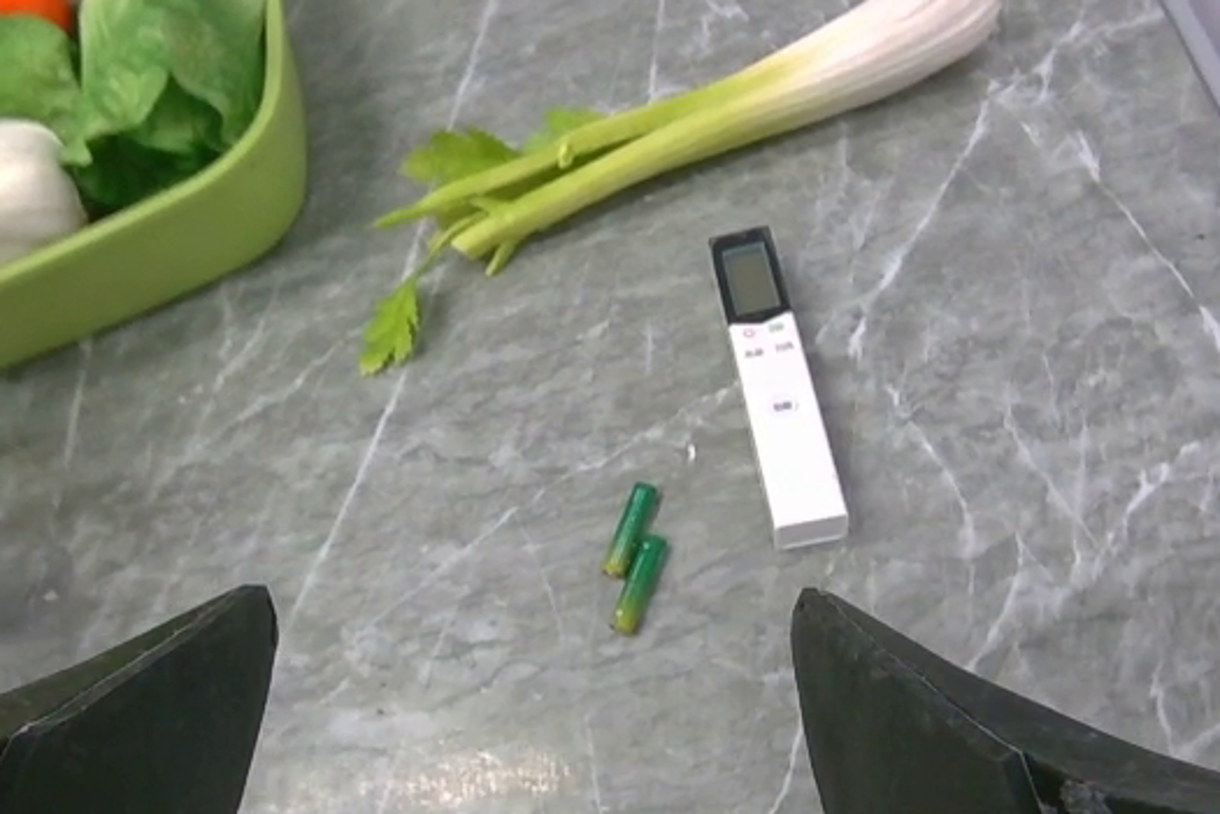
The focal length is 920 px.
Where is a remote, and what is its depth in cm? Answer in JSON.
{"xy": [791, 445], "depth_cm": 37.3}
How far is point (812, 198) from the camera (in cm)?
45.3
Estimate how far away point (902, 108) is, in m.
0.465
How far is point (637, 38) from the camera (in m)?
0.533
